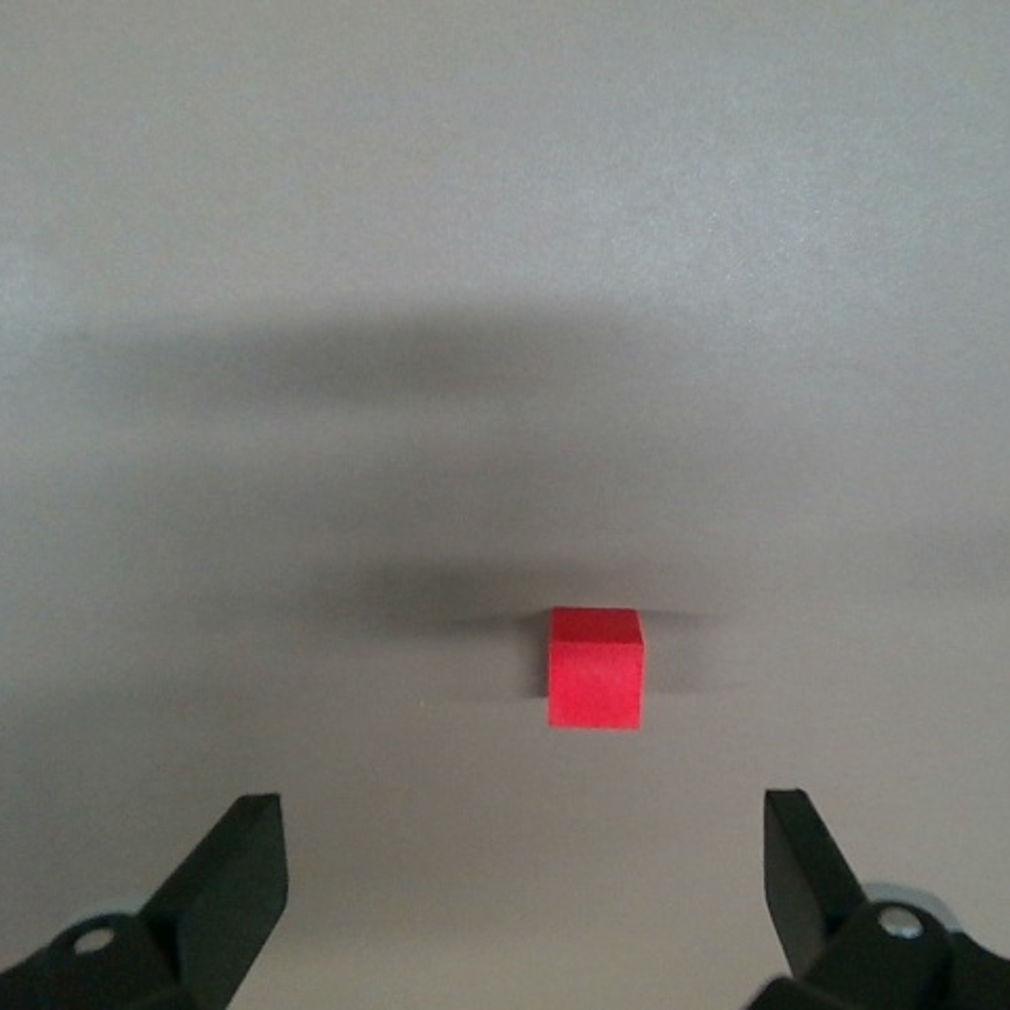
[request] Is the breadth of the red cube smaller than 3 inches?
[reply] Yes
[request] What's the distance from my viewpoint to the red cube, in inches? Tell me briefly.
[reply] Approximately 11.9 inches.
